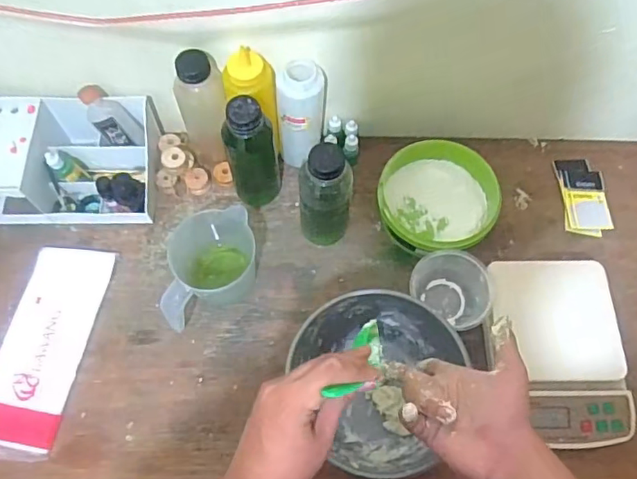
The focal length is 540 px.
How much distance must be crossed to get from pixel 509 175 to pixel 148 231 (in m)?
0.524

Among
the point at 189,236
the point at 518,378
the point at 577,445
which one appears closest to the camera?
the point at 518,378

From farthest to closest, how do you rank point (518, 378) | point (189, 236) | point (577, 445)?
point (189, 236) → point (577, 445) → point (518, 378)

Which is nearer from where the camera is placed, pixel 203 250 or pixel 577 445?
pixel 577 445

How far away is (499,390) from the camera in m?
0.460

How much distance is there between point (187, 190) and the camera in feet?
2.529

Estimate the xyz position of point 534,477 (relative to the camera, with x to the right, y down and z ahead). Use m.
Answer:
(0.165, 0.181, 0.415)

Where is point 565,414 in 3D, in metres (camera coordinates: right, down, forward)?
(0.289, 0.205, 0.637)

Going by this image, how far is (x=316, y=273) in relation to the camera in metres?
0.737

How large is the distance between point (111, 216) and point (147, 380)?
0.240m

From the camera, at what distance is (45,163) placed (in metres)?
0.724

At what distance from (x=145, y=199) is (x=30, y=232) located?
0.565 ft

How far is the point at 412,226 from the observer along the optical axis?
760mm

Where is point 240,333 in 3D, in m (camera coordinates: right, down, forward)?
(-0.102, 0.122, 0.705)

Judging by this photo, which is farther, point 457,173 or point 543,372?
point 457,173

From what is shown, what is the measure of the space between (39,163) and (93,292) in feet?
0.606

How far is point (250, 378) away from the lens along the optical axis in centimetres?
68.6

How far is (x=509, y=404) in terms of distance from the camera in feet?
1.475

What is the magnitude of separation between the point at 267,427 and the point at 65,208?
0.507 m

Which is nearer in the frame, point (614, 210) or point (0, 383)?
point (0, 383)

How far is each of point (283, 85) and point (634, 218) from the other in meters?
0.515

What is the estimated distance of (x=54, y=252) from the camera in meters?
0.738

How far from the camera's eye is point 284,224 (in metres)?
0.759
